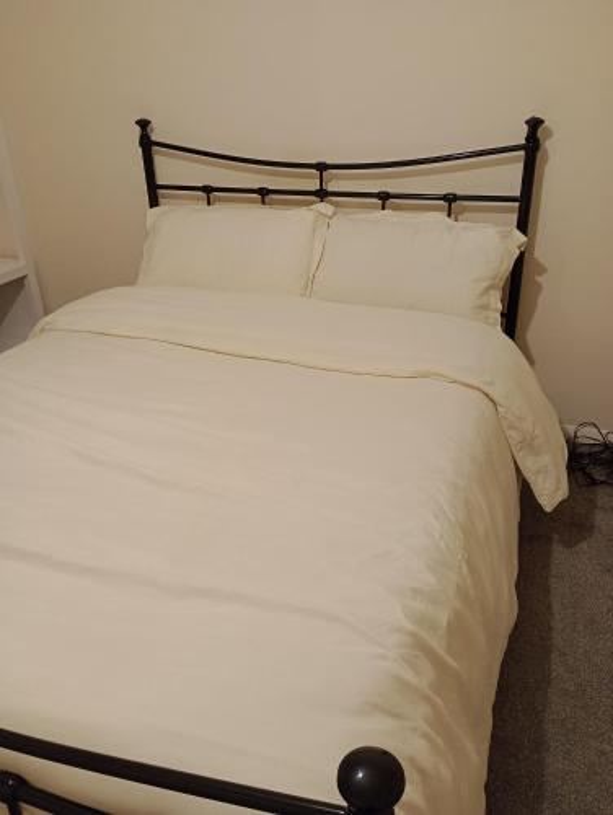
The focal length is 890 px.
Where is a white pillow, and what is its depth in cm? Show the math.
Location: (418, 263)
Endpoints: (321, 258), (511, 268)
Apparent span = sqrt((511 - 321)^2 + (268 - 258)^2) = 190 px
Actual span: about 67.8 cm
Distance from the camera = focal length * actual span / apparent span = 890 * 67.8 / 190 = 317.6 cm
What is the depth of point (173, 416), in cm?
263.4
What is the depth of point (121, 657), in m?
1.928
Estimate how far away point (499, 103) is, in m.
3.229
